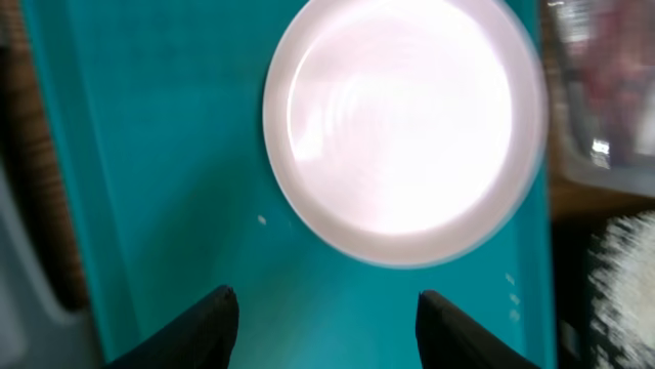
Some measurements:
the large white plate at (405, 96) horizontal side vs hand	right
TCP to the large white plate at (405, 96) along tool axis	6.6 inches
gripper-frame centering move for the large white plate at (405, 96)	2.2 inches to the right, 1.0 inches up
